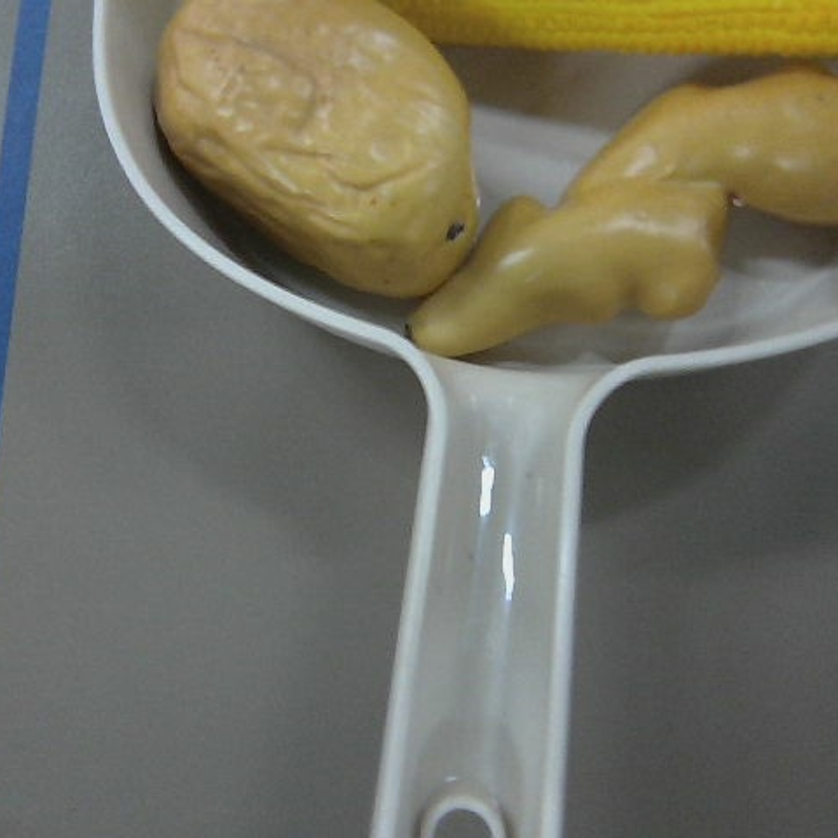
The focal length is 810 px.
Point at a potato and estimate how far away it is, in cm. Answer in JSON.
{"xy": [315, 112], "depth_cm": 18.0}
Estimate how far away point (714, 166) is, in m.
0.196
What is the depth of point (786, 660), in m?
0.209
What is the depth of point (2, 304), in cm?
24.1
